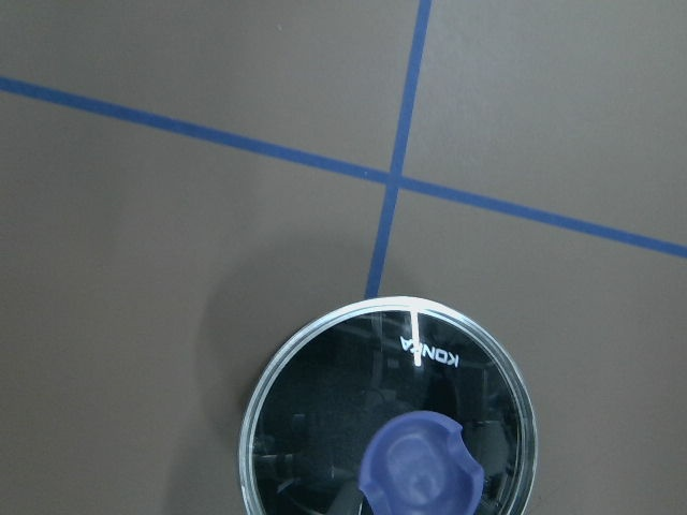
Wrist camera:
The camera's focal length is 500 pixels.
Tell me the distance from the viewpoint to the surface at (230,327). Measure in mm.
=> 361mm.
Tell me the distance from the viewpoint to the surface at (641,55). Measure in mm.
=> 438mm.
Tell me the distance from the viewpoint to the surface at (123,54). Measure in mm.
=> 361mm.
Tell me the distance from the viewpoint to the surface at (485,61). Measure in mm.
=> 410mm.
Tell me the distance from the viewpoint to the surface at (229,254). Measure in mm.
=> 364mm.
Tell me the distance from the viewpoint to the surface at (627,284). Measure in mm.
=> 419mm.
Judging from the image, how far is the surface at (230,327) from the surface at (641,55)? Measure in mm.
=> 421mm.
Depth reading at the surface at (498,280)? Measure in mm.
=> 399mm.
